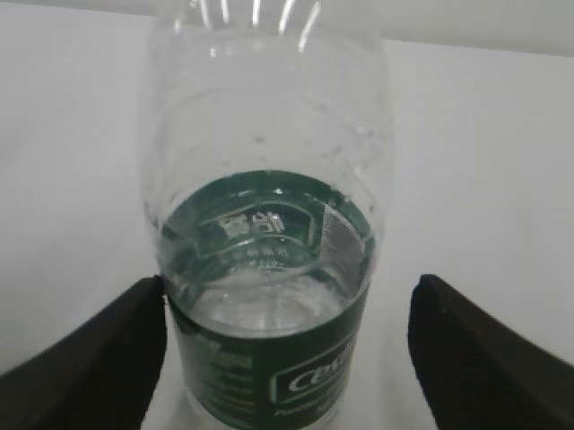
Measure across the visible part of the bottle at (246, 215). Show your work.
Real size ≈ 12.8 cm
Edges: (146, 215), (384, 215)
Apparent size = 384 − 146 = 238 px
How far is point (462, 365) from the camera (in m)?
0.089
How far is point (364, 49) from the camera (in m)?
0.387
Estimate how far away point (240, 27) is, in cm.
41.6
